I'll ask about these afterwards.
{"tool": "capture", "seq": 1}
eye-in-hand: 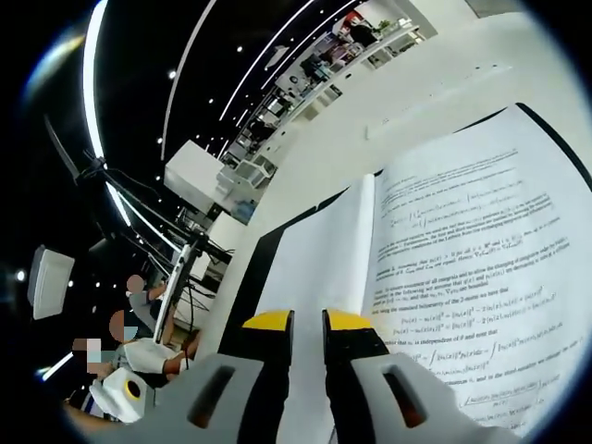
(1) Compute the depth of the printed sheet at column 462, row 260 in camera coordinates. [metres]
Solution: 0.081
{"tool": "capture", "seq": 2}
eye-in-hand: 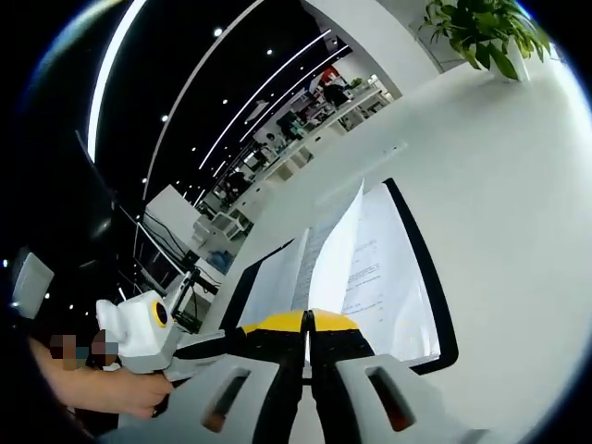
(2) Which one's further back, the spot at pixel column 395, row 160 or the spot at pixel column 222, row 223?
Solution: spot at pixel column 222, row 223
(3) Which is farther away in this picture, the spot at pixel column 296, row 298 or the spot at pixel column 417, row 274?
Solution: spot at pixel column 296, row 298
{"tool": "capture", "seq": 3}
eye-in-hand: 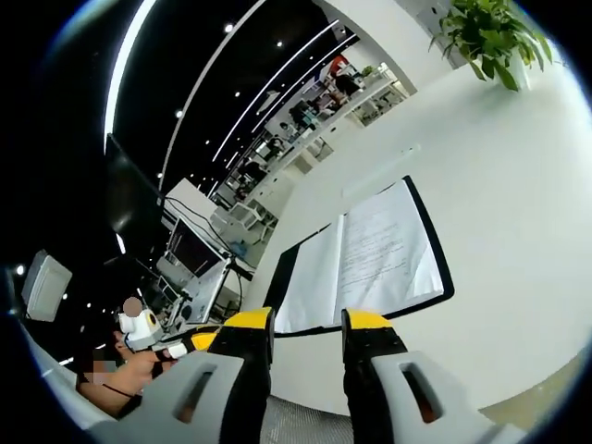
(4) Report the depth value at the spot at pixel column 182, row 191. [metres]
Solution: 4.191
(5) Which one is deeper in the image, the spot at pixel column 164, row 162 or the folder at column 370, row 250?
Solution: spot at pixel column 164, row 162
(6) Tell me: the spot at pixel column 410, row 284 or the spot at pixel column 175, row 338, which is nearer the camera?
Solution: spot at pixel column 410, row 284
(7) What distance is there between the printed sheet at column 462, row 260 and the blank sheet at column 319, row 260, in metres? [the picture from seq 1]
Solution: 0.138
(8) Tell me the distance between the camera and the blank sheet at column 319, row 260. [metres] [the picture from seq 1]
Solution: 0.197
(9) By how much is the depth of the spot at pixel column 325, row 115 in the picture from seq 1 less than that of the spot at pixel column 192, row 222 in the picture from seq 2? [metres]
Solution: 3.373
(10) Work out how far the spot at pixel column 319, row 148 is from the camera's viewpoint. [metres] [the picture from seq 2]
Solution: 2.270
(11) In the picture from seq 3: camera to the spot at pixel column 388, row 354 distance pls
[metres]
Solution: 0.061
